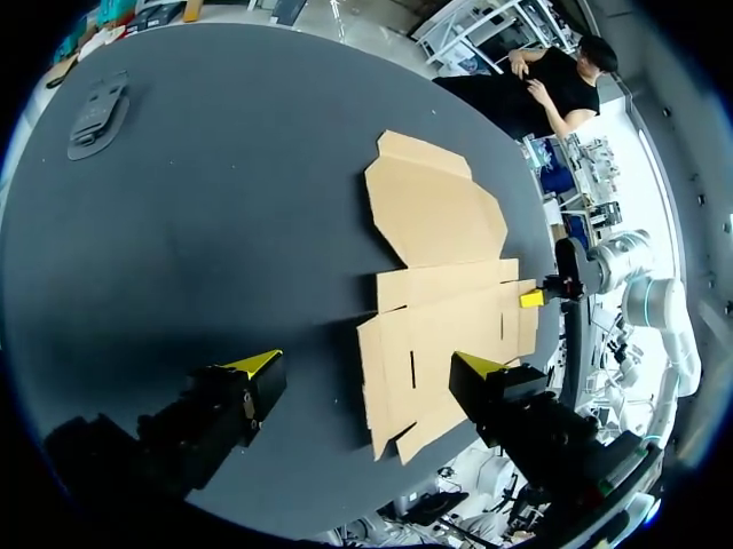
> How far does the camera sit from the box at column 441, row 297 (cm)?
27.4 cm from the camera.
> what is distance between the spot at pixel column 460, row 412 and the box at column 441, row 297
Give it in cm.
They're about 16.2 cm apart.
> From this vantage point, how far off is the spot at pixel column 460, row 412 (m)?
Close to 0.263 m.
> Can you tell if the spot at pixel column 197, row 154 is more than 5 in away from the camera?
yes
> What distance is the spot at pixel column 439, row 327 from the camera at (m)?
0.266 m from the camera.
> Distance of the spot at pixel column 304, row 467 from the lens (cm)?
It's roughly 15.9 cm from the lens.
